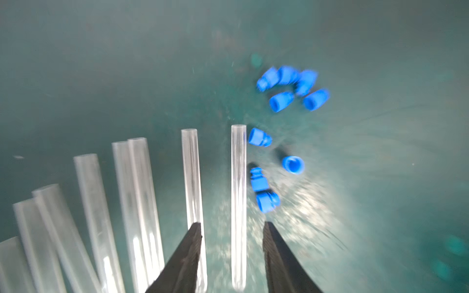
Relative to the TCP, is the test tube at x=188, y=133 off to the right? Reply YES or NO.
NO.
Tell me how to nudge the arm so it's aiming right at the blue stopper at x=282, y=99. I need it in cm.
4.9 to the right, 5.1 up
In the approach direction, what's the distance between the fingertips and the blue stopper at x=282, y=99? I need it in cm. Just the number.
10.0
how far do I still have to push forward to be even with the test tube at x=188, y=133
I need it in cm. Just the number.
9.4
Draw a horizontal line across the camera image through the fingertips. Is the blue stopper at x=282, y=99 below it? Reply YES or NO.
NO.
